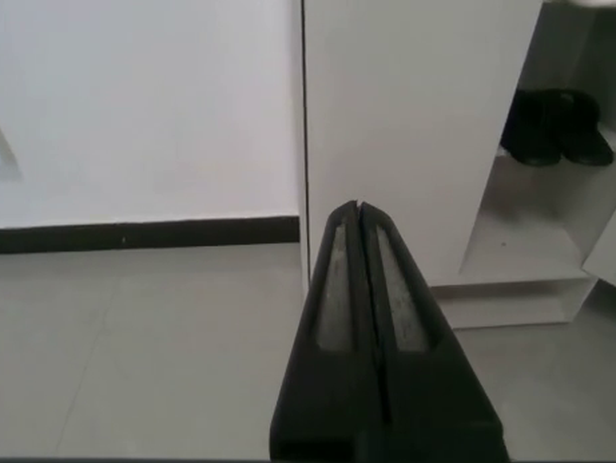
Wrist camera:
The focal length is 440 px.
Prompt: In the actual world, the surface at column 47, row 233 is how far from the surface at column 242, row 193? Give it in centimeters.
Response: 43.4

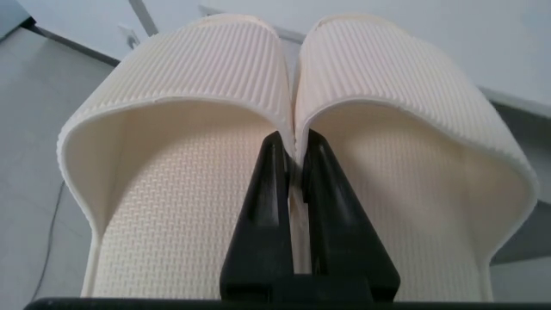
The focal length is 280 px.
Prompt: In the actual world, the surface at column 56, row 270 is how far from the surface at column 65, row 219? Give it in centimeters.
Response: 19.8

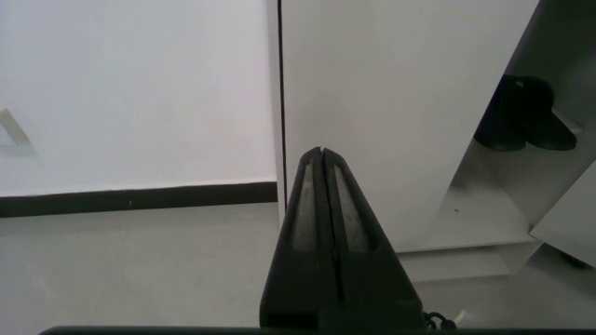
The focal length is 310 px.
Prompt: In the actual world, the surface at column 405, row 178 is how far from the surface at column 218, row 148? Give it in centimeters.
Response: 44.1

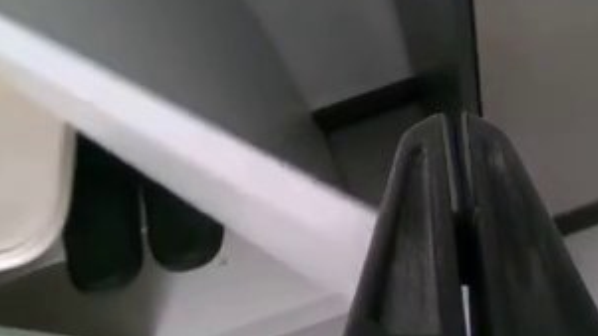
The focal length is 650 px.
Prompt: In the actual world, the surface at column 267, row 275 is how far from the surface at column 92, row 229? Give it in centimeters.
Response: 25.5

